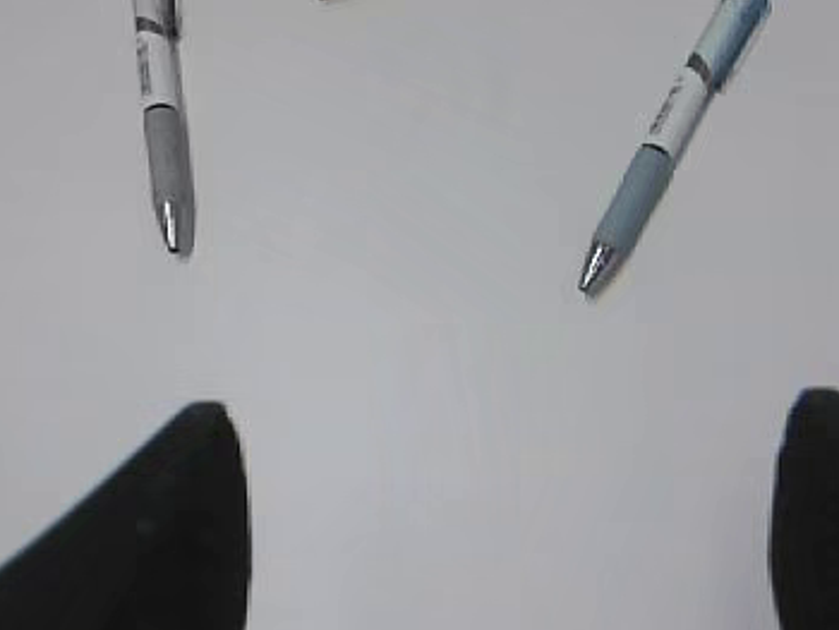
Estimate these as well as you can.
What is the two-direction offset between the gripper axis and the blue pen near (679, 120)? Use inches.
2.3 in to the right, then 2.0 in down

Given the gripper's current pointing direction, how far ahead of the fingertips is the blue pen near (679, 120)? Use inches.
approximately 10.5 in

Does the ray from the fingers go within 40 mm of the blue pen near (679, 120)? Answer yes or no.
no

